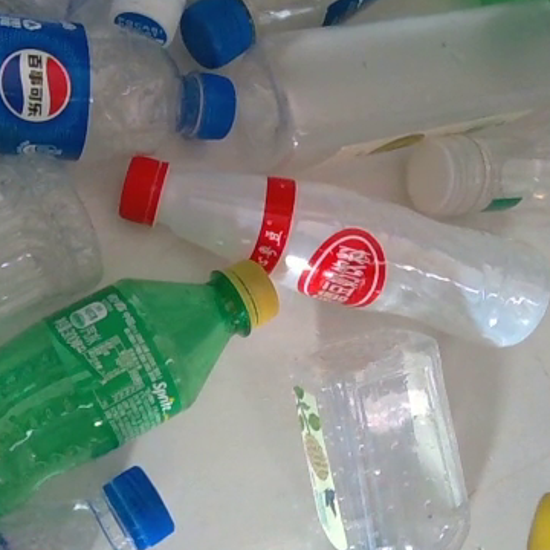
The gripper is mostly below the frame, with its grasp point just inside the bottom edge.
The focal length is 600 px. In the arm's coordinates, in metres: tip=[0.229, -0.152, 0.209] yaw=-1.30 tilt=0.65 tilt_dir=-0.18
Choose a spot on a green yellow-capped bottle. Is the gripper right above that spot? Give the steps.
Green yellow-capped bottle: pixel (67, 397)
Spot straight below the gripper: (111, 443)
Error right in the image ~ -0.017 m
Error up in the image ~ 0.017 m
Image right, in the arm's axes = (cos(yaw), sin(yaw)) = (cos(-1.30), sin(-1.30)) = (0.267, -0.964)
Image up, in the arm's axes = (-sin(yaw), cos(yaw)) = (0.964, 0.267)
Move = error right * image right + error up * image up = -0.017 * (0.267, -0.964) + 0.017 * (0.964, 0.267) = (0.012, 0.021) m
New position = tip + move = (0.229, -0.152) + (0.012, 0.021) = (0.241, -0.131) m
Length of the move = sqrt(0.012**2 + 0.021**2) = 0.024 m
Lined up (within 0.02 m)? 0.024 >= 0.02, so no
